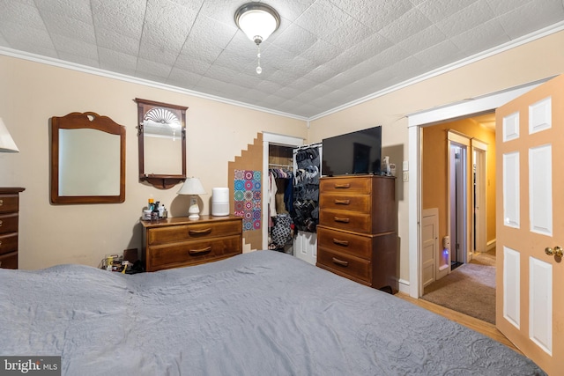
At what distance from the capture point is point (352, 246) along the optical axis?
8.51 feet

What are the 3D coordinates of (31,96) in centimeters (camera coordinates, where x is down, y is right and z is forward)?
(-84, -230, 215)

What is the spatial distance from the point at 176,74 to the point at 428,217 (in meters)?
3.47

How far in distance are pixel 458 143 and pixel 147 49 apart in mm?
4360

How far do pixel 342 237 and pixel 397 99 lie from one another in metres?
1.74

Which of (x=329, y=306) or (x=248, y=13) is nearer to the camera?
(x=329, y=306)

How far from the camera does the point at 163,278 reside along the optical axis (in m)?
1.36

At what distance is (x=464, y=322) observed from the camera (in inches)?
85.4

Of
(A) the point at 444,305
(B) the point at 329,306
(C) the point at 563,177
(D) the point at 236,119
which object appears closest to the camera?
(B) the point at 329,306

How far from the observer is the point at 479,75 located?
2.14 metres

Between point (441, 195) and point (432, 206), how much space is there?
0.35 m

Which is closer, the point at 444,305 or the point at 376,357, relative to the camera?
the point at 376,357

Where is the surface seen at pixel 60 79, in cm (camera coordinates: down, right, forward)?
(-104, -214, 225)

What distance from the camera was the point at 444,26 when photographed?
1.76m

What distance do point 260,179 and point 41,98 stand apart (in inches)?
96.3

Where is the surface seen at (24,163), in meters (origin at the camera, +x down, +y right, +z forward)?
(-0.22, -2.34, 2.12)

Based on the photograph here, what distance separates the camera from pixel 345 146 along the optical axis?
2.88 m

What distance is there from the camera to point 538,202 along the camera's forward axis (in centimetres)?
160

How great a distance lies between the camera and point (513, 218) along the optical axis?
1837 mm

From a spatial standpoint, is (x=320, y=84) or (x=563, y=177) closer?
(x=563, y=177)

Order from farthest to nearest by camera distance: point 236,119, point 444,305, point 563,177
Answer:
1. point 236,119
2. point 444,305
3. point 563,177

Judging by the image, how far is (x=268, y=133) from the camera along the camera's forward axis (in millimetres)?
3613

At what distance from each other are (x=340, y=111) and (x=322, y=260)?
215 centimetres
